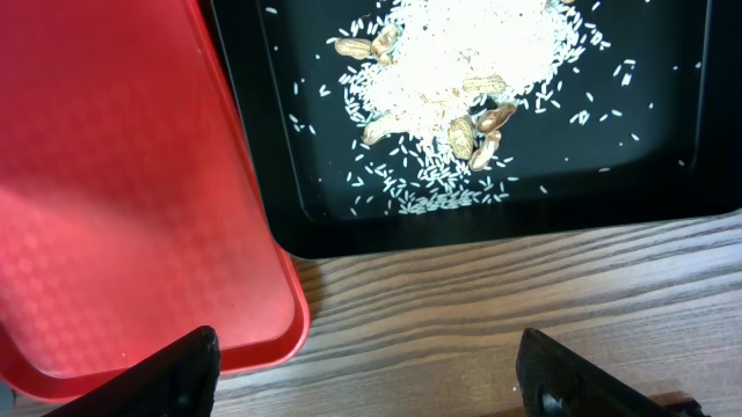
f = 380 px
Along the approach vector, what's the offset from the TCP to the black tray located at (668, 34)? 15.6 cm.
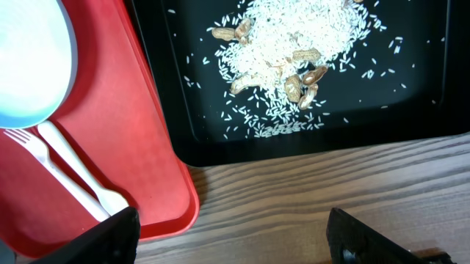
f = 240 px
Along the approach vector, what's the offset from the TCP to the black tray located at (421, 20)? 15.6 cm.
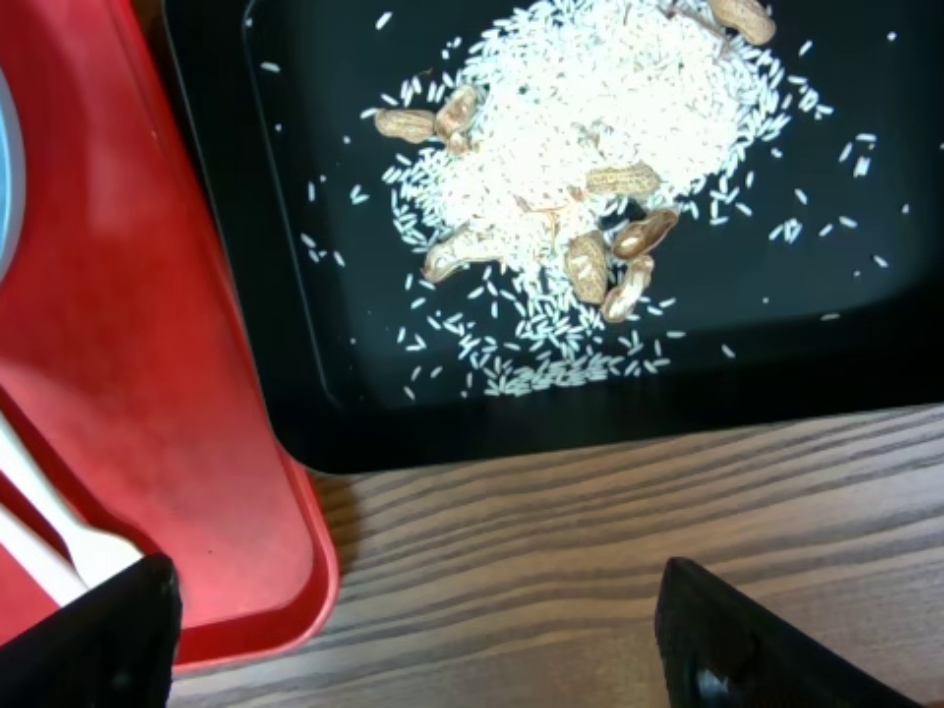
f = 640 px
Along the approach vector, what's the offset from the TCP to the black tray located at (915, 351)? 14.0 cm.
